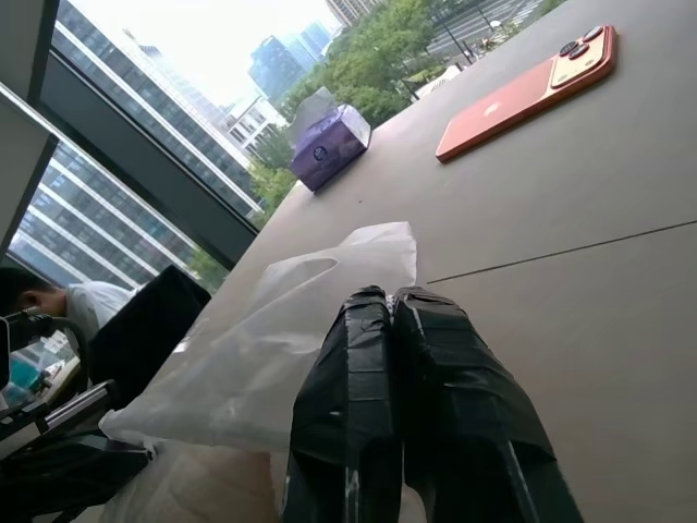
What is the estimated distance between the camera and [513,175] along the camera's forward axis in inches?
12.13

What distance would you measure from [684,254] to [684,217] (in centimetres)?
2.2

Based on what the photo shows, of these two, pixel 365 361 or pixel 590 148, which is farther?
pixel 590 148

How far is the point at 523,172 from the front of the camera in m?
0.301

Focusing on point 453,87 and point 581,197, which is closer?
point 581,197

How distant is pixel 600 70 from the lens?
0.306 meters

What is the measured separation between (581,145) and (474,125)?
0.475ft

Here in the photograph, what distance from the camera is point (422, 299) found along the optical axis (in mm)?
80

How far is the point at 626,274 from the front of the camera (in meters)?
0.184

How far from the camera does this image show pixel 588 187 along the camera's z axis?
24.0cm

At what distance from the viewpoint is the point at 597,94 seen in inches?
11.88

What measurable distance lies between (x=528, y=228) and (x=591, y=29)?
25.5cm

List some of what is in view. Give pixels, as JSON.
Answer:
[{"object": "dark chair", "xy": [141, 332]}]

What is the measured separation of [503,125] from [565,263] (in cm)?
19.5

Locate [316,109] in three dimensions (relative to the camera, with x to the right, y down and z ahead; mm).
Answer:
(-38, -258, 699)

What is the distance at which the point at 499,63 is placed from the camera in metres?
0.496

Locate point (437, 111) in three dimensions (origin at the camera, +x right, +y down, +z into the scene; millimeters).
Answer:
(125, -201, 549)

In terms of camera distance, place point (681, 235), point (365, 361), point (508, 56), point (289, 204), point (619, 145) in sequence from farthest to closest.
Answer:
point (289, 204)
point (508, 56)
point (619, 145)
point (681, 235)
point (365, 361)
